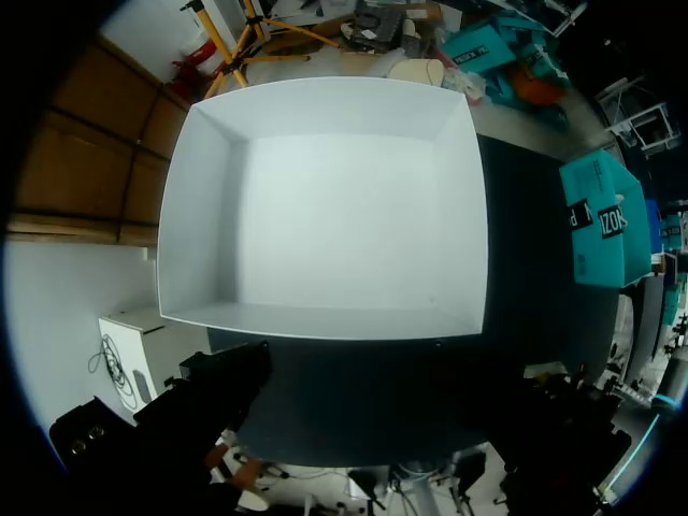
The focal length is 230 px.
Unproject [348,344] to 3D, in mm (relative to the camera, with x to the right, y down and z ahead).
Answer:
(-3, 126, 344)

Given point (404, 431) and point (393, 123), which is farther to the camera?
point (404, 431)

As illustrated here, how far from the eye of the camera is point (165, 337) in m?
0.625

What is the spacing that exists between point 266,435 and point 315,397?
16.7 centimetres

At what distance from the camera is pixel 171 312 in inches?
8.77

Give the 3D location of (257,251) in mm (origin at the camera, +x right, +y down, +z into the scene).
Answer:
(-149, -22, 342)

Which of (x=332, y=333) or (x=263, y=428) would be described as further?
(x=263, y=428)

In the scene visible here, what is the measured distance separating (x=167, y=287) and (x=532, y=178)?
66.5 cm

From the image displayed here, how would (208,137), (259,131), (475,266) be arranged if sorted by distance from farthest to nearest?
1. (259,131)
2. (208,137)
3. (475,266)

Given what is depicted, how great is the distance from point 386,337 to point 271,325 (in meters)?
0.127

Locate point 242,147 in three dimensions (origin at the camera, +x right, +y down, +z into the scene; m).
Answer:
(-0.196, -0.212, 0.339)

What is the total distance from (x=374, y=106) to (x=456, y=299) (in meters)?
0.282

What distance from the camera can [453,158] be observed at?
0.265 meters

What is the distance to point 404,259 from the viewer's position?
13.48 inches

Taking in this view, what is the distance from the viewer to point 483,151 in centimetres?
34.2

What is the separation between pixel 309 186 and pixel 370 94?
172mm

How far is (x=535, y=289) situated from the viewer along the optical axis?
0.343 meters

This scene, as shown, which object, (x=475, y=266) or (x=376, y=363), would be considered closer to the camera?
(x=475, y=266)

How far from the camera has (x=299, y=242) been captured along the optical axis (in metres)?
0.342

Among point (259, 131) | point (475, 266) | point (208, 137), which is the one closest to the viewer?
point (475, 266)

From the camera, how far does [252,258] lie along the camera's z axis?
0.342 meters

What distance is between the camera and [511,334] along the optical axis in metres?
0.343

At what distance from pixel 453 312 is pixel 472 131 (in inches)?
9.06
